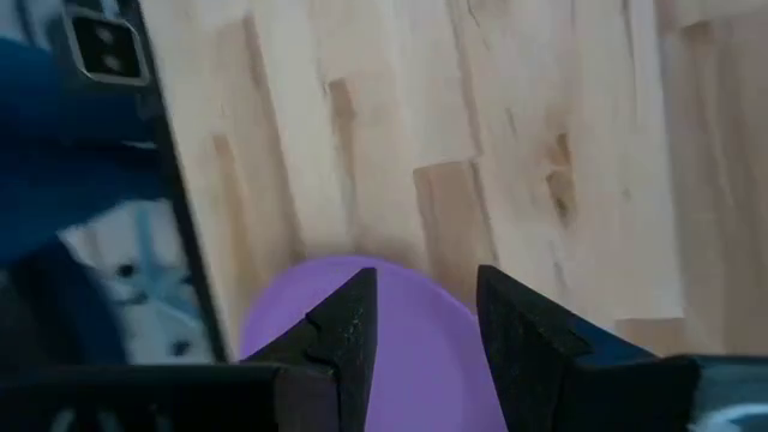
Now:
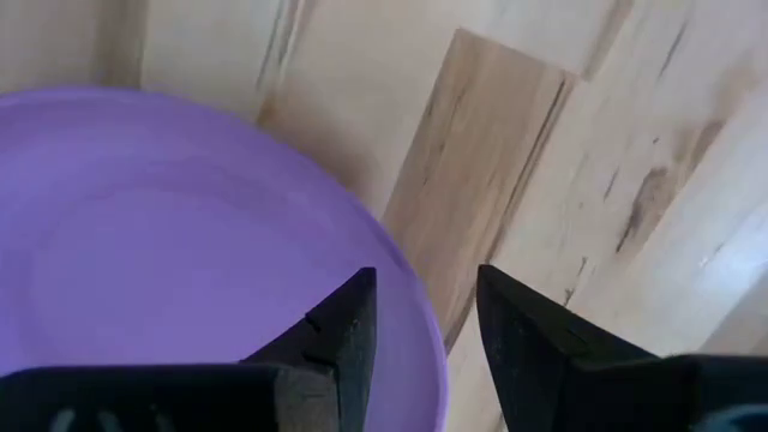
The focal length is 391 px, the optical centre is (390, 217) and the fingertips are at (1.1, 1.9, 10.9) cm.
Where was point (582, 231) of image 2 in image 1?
[535, 226]
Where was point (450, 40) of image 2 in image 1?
[412, 175]
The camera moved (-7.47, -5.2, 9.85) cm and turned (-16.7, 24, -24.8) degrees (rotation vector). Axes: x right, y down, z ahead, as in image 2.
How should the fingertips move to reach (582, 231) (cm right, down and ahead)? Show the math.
In image 1: (535, 226)
Lens distortion: small
With the camera's turn undone = (535, 226) rotated by (16.7, -24, 24.8) degrees = (378, 138)
Shift in x = 378 - 582 = -204 px
Pixels from centre = 378 - 390 = -12 px
Depth = (focal length · move right - pixels from centre · move ahead) / shift = (391 · (-7.47) - (-12) · 9.85) / (-204) = (-2920.77 - (-118.2)) / (-204) = -2802.57 / (-204) = 13.7 cm
Right of the camera = (x - centre x) · depth / focal length = (582 - 390) · 13.7 / 391 = 6.7 cm
Down from the camera = (y - centre y) · depth / focal length = (231 - 217) · 13.7 / 391 = 0.5 cm
From the fingertips = (right, down, depth) - fingertips = (6.7, 0.5, 13.7) - (1.1, 1.9, 10.9) = (5.6, -1.4, 2.8) cm
If I closed now, would that point be between the fingertips? no
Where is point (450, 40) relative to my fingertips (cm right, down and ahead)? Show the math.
In image 1: (412, 175)
Lens distortion: small
With the camera's turn undone = (412, 175) rotated by (16.7, -24, 24.8) degrees = (287, 25)
Shift in x = 287 - 450 = -163 px
Pixels from centre = 287 - 390 = -103 px
Depth = (focal length · move right - pixels from centre · move ahead) / shift = (391 · (-7.47) - (-103) · 9.85) / (-163) = (-2920.77 - (-1014.55)) / (-163) = -1906.22 / (-163) = 11.7 cm
Right of the camera = (x - centre x) · depth / focal length = (450 - 390) · 11.7 / 391 = 1.8 cm
Down from the camera = (y - centre y) · depth / focal length = (40 - 217) · 11.7 / 391 = -5.3 cm
From the fingertips = (right, down, depth) - fingertips = (1.8, -5.3, 11.7) - (1.1, 1.9, 10.9) = (0.7, -7.2, 0.8) cm
If I closed now, would that point be between the fingertips? no
